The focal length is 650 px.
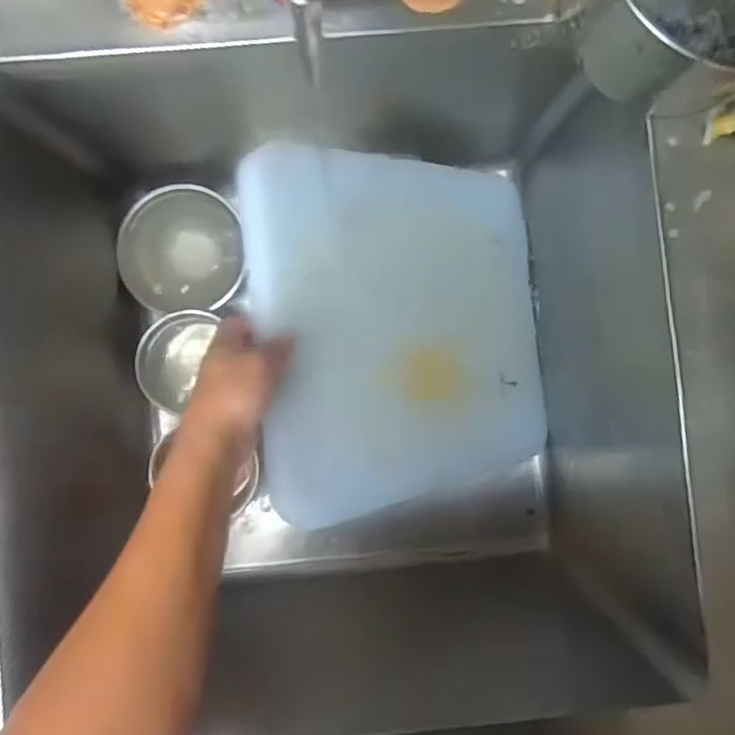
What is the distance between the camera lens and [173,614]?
38.9 cm

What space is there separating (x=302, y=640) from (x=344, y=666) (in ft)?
0.163

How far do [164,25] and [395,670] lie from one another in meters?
0.623

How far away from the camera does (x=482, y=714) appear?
0.648 metres

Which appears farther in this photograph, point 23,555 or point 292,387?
point 292,387

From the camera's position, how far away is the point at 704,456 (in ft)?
1.578

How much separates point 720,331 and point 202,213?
1.849 feet

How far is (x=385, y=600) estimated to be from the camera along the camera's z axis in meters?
0.693

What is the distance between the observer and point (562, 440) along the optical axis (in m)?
0.764

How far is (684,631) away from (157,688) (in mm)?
378

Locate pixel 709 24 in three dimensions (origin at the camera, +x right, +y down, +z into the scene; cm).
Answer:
(25.0, -25.1, 45.6)

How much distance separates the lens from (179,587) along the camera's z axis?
0.398m

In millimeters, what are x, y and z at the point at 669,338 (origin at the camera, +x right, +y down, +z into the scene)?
(229, -23, 487)

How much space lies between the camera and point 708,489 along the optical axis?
481 millimetres

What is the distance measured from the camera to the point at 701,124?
47.4cm

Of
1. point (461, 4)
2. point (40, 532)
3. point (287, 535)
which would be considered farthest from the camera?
point (287, 535)

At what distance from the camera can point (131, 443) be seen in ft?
2.372

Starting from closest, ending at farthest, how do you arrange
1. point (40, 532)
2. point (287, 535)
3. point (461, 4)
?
point (461, 4)
point (40, 532)
point (287, 535)

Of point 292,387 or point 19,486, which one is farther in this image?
point 292,387

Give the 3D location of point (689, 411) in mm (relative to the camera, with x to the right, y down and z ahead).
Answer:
(239, 32, 479)

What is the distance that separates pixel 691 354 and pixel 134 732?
1.417 feet

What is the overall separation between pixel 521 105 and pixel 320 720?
69.2 centimetres

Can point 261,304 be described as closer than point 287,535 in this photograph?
Yes
